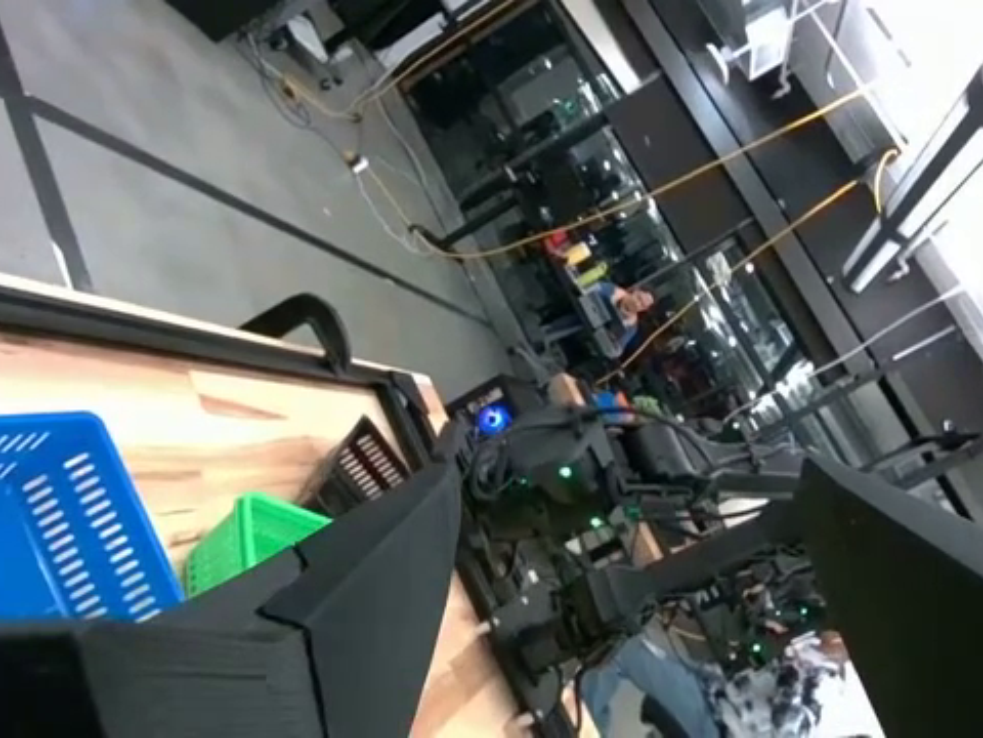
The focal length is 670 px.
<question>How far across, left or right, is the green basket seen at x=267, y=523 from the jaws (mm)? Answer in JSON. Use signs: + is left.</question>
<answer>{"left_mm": 218}</answer>
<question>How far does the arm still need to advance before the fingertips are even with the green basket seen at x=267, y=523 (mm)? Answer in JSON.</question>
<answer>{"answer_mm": 294}</answer>
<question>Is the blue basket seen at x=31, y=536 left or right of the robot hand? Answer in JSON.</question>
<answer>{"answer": "left"}</answer>
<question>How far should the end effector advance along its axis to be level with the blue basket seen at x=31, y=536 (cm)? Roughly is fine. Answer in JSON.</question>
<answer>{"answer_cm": 19}</answer>
